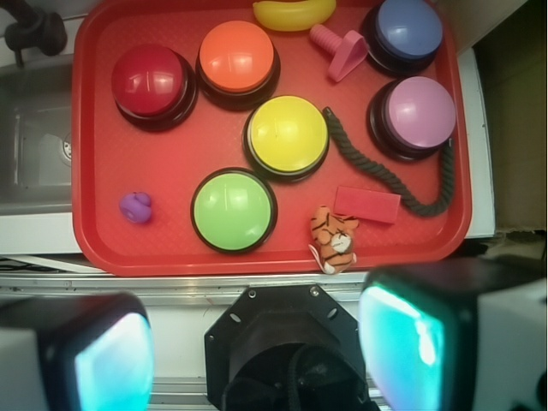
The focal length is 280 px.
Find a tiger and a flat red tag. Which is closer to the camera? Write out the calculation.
Tiger: at (334, 239), depth: about 25.7 cm
Flat red tag: at (366, 205), depth: about 28.3 cm
Comparison: 25.7 < 28.3
Answer: tiger
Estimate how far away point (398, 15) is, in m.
0.264
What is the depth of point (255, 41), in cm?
25.9
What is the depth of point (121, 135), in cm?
29.4
